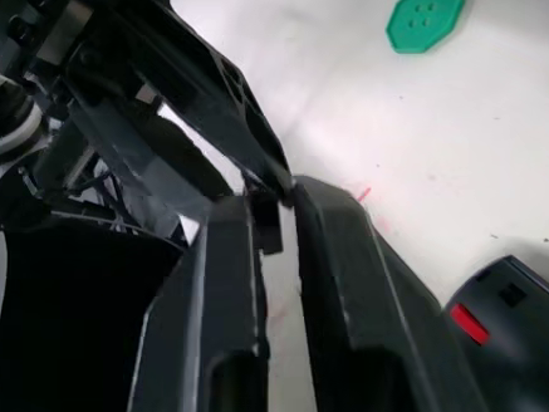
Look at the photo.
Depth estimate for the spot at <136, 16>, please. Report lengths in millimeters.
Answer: Looks like 120 mm.
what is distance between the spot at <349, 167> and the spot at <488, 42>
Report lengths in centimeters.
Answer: Estimated: 9.5 cm.
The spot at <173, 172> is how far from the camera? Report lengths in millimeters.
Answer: It's roughly 106 mm from the lens.
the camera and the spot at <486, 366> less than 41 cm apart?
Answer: yes
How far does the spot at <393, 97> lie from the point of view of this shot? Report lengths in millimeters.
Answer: About 280 mm.
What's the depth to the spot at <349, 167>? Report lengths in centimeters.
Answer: Maybe 28.9 cm.
